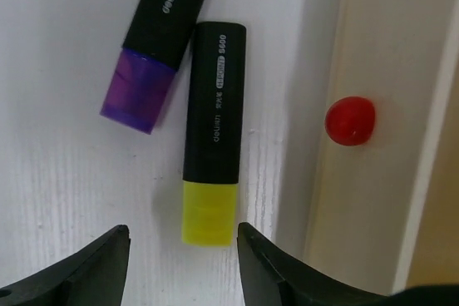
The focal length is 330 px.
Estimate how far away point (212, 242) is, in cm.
16.1
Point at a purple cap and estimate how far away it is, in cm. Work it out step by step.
Pixel: (145, 86)
Edge pixels: (124, 123), (151, 57)
Size in pixels = √((151 - 124)² + (123 - 57)²) = 71 px
Physical size ≈ 3.1 cm
Distance from the camera = focal length × physical size / size in pixels = 330 × 3.1 / 71 = 14.4 cm
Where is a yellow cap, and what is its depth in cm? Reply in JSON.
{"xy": [209, 214], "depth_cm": 15.7}
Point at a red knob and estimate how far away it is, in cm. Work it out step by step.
Pixel: (350, 120)
Edge pixels: (350, 96), (350, 145)
Size in pixels = 145 - 96 = 49 px
Physical size ≈ 1.9 cm
Distance from the camera = focal length × physical size / size in pixels = 330 × 1.9 / 49 = 12.8 cm
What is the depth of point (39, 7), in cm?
15.2
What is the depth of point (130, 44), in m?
0.143
